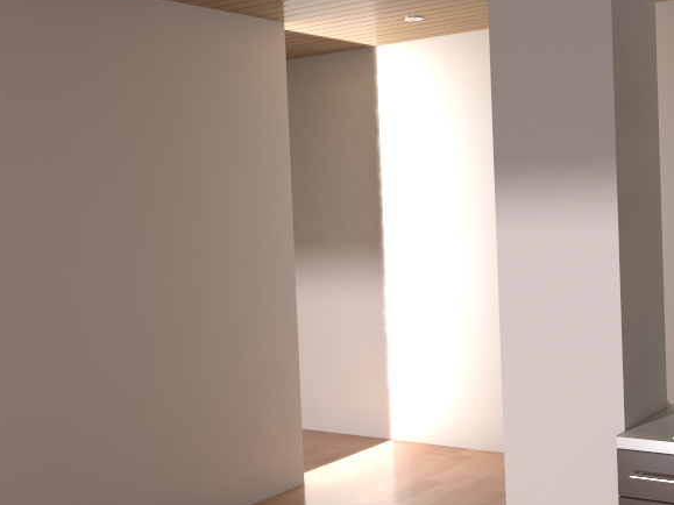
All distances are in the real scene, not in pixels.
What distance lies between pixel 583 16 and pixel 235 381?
10.1 ft

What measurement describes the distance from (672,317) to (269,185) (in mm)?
2423

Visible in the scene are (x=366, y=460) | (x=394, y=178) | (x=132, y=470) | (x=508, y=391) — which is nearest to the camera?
(x=508, y=391)

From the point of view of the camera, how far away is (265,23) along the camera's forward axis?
5824mm

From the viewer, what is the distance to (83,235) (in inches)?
185

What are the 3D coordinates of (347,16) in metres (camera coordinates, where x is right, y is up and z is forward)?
(0.06, 1.35, 5.90)

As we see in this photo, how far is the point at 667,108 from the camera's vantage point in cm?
596

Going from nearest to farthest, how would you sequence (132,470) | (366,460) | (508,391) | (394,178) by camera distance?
(508,391), (132,470), (366,460), (394,178)

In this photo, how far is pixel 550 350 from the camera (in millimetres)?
3287

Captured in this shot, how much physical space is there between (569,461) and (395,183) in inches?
154

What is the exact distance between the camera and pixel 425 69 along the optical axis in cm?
683

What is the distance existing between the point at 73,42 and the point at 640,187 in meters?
2.67

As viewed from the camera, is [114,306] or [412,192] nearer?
[114,306]

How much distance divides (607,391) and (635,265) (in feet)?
1.31

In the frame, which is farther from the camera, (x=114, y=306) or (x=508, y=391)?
(x=114, y=306)

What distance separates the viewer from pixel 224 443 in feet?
18.1

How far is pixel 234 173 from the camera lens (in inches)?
220

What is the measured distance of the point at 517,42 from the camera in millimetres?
3286

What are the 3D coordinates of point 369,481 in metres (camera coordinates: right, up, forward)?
(0.19, -1.35, 6.10)

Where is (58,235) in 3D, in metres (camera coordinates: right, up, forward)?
(-1.25, 0.08, 4.59)

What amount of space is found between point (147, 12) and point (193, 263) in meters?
1.29

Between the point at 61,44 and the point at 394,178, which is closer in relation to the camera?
the point at 61,44

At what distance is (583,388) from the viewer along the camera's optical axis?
127 inches
